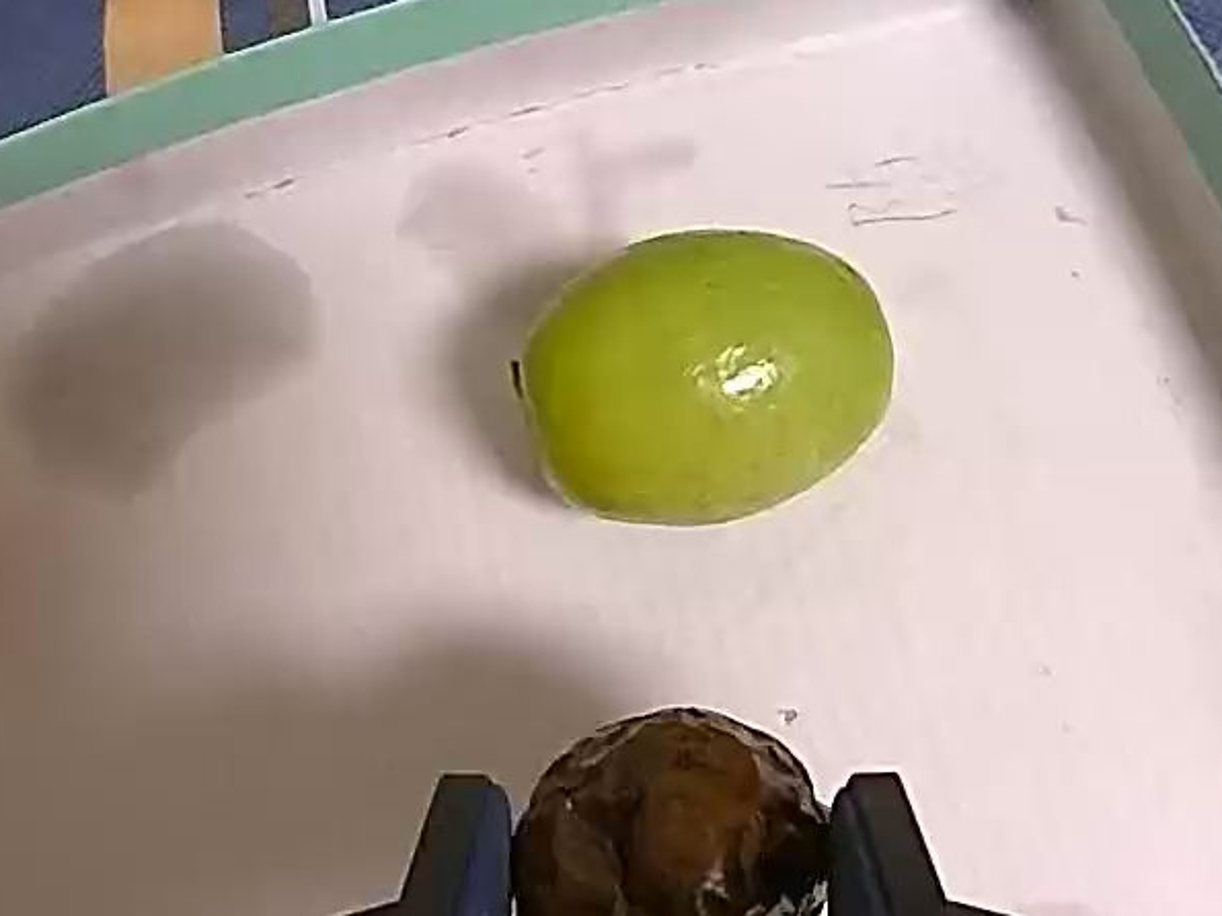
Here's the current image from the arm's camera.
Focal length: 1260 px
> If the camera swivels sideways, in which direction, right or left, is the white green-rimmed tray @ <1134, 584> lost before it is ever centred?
Left.
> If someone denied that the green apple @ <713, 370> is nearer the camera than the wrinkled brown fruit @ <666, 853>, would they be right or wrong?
Right.
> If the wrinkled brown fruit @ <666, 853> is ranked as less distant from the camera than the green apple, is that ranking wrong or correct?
Correct.
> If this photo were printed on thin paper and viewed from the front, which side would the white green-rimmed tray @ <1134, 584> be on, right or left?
Right.
